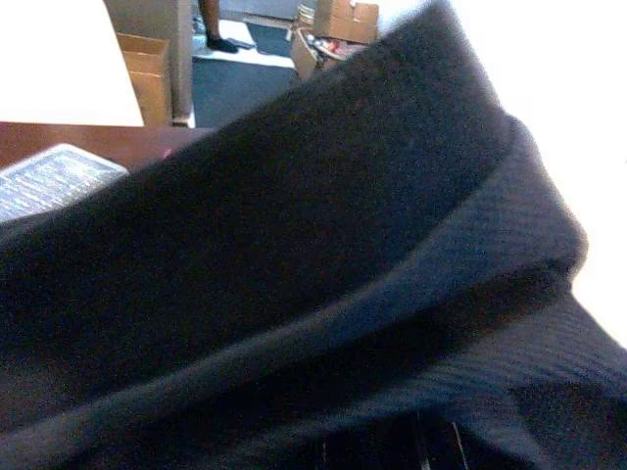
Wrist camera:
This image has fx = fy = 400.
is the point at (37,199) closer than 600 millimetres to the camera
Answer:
Yes
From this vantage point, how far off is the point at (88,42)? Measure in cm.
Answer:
79.2 centimetres
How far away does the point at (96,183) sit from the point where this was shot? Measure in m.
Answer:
0.352 metres
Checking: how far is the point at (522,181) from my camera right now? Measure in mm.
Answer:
62 millimetres
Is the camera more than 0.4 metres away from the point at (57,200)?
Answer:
No
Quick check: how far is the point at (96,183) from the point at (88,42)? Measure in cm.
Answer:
61.2 centimetres
